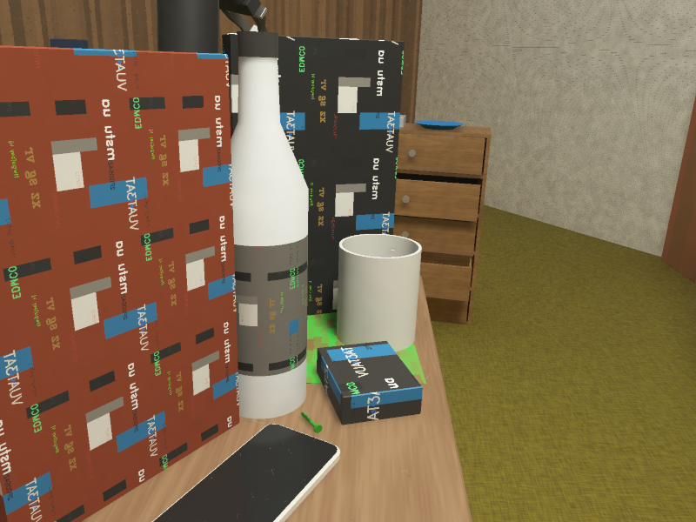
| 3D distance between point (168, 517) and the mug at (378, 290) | 28.9 centimeters. |
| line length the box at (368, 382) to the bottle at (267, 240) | 15.2 centimeters. |
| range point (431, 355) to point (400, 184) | 161.1 centimeters. |
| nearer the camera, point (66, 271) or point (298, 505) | Point (66, 271). |
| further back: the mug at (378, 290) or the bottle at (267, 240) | The mug. |
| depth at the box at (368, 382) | 50.1 centimeters. |
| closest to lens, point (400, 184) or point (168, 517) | Point (168, 517). |
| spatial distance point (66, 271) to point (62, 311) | 2.4 centimeters. |
